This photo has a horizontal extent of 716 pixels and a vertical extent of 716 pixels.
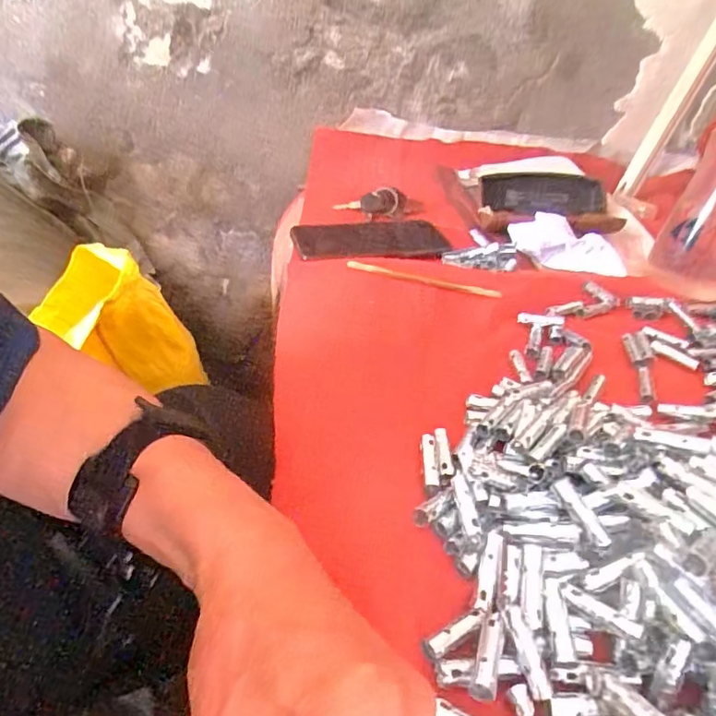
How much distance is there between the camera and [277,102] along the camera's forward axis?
0.71m

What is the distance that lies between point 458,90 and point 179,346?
53.3 cm

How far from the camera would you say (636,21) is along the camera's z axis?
2.396 feet

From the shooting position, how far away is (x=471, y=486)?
0.31 m

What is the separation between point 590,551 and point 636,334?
265mm

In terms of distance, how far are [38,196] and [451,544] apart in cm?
72.6

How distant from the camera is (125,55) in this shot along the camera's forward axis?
0.66 m

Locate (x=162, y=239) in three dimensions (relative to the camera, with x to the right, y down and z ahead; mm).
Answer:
(-299, -181, 803)

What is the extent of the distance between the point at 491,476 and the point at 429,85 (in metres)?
0.61

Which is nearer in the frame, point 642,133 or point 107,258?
point 107,258

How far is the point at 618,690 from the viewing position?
225 millimetres

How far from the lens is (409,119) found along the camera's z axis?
29.12 inches

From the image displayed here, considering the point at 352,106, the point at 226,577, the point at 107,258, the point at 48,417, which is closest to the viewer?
the point at 226,577

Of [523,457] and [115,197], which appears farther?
[115,197]

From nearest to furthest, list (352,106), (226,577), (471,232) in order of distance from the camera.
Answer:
(226,577)
(471,232)
(352,106)

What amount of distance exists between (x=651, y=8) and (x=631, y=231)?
332 millimetres

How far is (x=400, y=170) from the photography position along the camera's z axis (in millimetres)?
766

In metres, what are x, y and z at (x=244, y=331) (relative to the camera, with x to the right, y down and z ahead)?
(-0.197, -0.046, 0.912)

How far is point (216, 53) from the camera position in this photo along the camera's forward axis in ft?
2.19

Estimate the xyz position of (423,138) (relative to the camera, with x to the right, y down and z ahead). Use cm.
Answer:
(9.5, -32.0, 76.6)

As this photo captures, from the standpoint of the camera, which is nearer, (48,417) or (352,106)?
(48,417)

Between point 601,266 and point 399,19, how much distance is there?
422 millimetres

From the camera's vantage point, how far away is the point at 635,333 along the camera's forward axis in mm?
480
